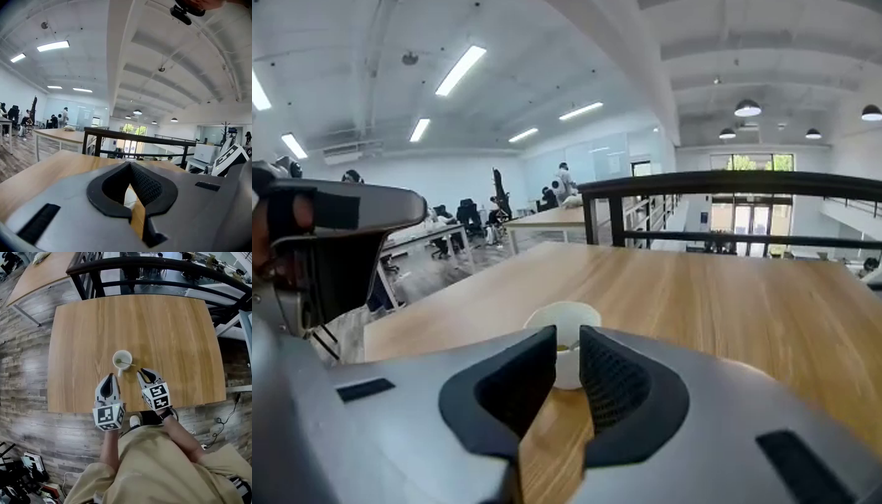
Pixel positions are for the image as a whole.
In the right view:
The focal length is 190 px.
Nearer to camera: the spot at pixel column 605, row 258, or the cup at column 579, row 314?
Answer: cup at column 579, row 314
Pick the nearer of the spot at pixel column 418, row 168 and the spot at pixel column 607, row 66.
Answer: spot at pixel column 607, row 66
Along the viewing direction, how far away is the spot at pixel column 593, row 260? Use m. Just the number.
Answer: 0.66
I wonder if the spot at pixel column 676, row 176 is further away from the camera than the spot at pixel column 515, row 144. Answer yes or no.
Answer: No.
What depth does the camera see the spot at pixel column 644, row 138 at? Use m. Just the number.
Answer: 4.55
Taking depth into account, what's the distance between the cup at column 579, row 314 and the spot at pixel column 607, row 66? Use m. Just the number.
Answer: 5.00
